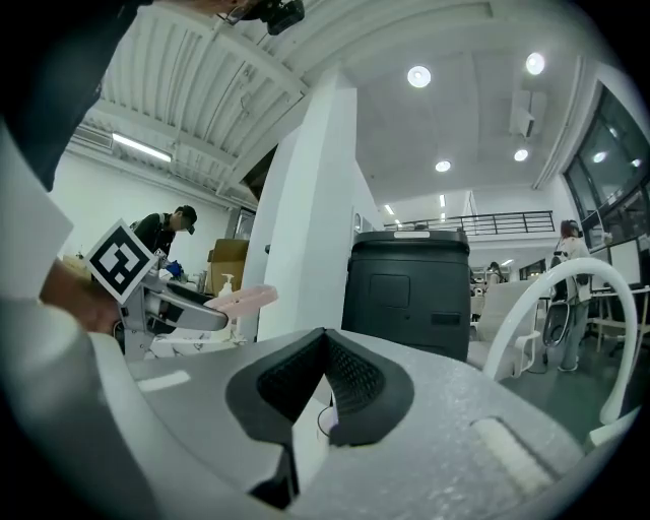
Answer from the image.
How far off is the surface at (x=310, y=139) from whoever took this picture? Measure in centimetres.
It's about 57.5 centimetres away.
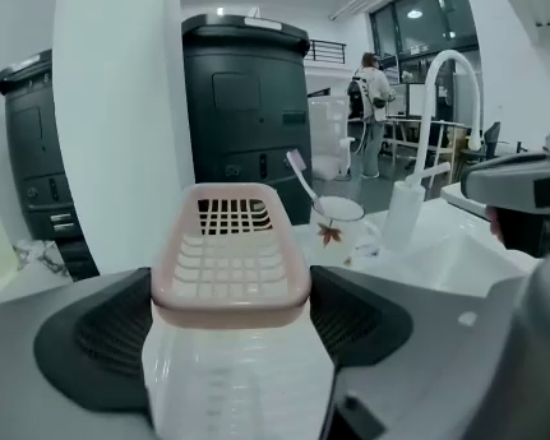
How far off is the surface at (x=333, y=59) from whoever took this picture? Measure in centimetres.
It's about 454.0 centimetres away.
